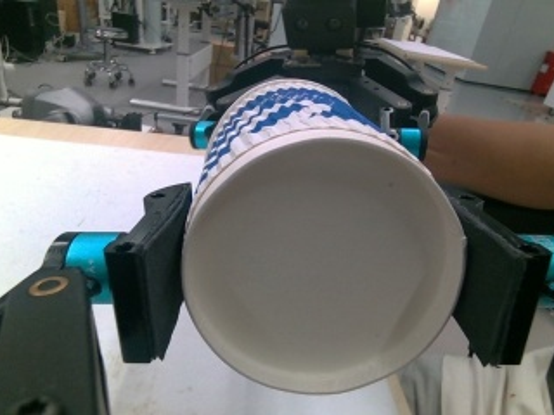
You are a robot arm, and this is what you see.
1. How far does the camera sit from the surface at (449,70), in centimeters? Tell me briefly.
Looks like 271.9 cm.
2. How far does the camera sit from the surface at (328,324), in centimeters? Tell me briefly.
Looks like 8.4 cm.
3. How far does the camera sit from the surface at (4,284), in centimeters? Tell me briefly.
Looks like 25.4 cm.
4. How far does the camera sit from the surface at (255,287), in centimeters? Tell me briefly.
Looks like 8.1 cm.
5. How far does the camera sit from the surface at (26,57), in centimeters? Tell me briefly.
Looks like 335.2 cm.
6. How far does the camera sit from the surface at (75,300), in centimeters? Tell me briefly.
Looks like 6.2 cm.
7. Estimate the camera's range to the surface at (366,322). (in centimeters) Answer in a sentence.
The camera is 8.5 cm from the surface at (366,322).
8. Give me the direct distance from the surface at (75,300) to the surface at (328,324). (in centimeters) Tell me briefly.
Around 5.2 cm.
